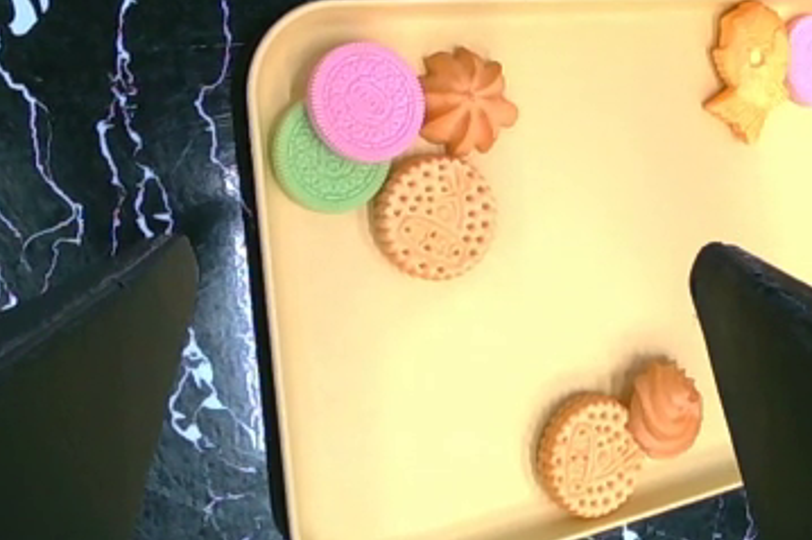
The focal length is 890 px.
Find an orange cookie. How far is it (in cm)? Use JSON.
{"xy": [591, 459], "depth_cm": 35.8}
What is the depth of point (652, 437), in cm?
36.3
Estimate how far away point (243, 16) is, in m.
0.319
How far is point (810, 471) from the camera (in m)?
0.103
